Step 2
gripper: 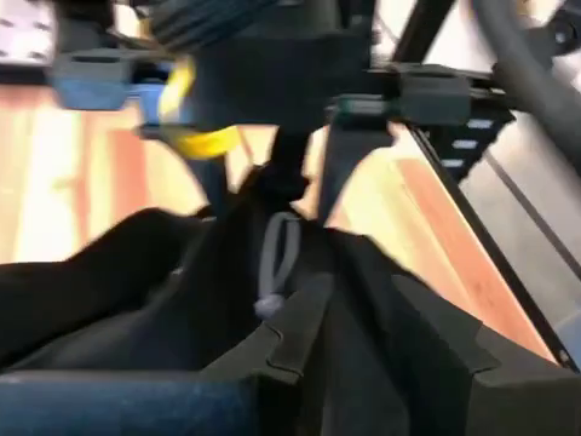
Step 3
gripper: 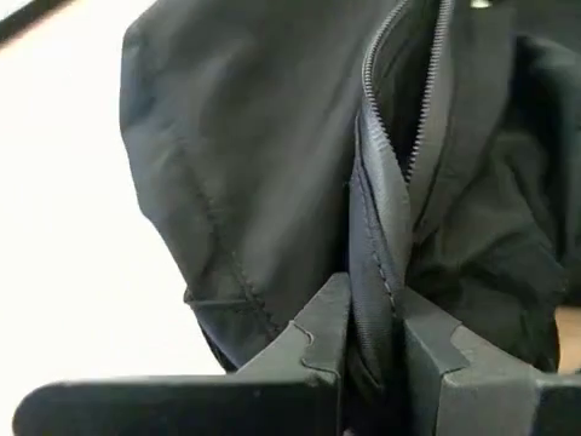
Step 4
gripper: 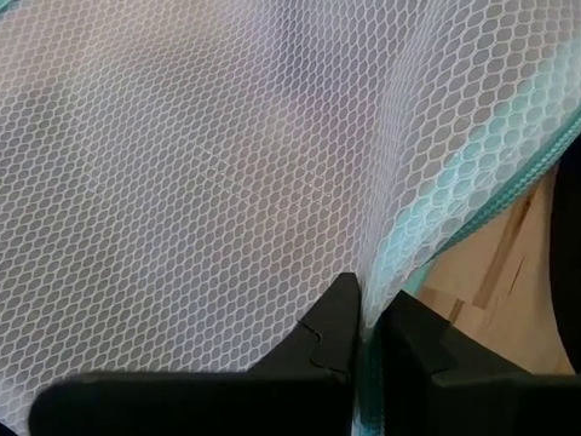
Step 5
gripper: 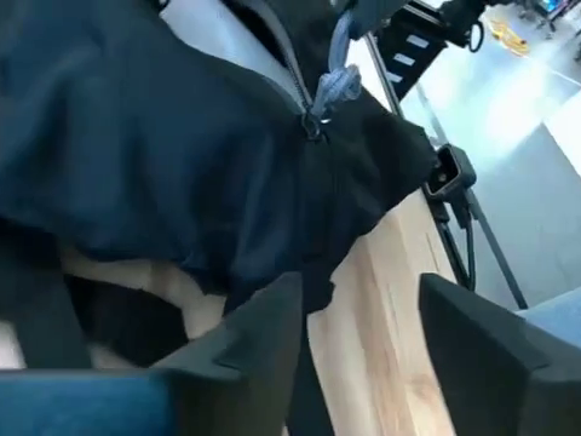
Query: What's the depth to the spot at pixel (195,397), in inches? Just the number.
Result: 1.6
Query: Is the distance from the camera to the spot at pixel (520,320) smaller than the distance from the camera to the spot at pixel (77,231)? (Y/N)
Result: Y
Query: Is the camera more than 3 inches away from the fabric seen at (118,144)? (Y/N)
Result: Y
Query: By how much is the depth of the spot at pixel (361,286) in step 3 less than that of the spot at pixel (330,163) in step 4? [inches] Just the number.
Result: 3.4
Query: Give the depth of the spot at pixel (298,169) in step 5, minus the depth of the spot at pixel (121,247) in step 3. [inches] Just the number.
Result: -1.4
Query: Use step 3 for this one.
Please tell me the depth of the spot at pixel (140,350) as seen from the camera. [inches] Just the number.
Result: 8.4
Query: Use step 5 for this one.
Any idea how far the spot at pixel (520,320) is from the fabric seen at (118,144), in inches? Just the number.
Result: 7.1
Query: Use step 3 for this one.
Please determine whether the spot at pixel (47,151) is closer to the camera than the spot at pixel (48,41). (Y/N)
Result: Y
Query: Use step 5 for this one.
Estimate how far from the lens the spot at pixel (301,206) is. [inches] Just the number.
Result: 8.6
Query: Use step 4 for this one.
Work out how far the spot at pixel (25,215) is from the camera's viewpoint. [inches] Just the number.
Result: 7.3
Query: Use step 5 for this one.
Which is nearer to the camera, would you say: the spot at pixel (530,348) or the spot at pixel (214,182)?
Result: spot at pixel (530,348)
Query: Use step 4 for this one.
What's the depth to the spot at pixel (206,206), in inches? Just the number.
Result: 7.1
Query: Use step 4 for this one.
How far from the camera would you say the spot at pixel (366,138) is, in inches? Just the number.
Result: 6.5
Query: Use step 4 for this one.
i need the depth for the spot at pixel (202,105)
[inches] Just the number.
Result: 7.4
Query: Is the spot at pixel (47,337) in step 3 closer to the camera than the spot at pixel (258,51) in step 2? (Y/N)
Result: N
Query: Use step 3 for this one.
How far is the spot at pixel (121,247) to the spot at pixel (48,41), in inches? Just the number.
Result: 10.3
